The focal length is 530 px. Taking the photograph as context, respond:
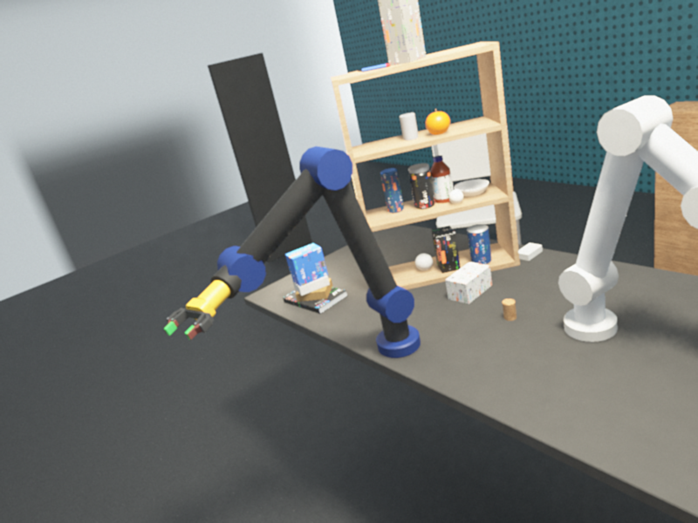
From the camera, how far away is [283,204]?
1180mm

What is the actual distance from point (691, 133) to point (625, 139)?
171.4 centimetres

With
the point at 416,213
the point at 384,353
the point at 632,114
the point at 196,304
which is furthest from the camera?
the point at 416,213

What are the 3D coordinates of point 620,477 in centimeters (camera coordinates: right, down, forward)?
(46.3, 36.8, 90.7)

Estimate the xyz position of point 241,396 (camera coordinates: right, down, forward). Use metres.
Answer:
(-0.527, 0.660, 2.606)

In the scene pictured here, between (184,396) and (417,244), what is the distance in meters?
1.497

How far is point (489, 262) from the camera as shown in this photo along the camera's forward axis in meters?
1.720

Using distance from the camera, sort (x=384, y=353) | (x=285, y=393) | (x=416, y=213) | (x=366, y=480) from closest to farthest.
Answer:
(x=384, y=353) → (x=416, y=213) → (x=366, y=480) → (x=285, y=393)

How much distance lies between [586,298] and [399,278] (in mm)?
661

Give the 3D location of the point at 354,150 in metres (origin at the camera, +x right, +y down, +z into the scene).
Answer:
(0.017, -0.341, 1.630)

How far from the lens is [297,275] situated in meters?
1.693

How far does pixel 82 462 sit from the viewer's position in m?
2.399

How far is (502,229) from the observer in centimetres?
175.7

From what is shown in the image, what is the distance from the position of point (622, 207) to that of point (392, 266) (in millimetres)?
877

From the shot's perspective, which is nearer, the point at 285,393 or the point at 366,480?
the point at 366,480

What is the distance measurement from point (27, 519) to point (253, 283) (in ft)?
5.641

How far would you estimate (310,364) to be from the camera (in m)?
2.729

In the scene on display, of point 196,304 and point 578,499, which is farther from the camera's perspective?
point 578,499

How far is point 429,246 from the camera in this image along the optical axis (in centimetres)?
198.7

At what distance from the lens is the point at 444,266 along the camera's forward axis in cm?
171.1

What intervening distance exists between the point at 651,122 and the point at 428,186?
73.0cm

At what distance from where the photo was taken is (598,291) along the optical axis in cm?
120.8

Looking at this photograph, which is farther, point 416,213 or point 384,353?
point 416,213
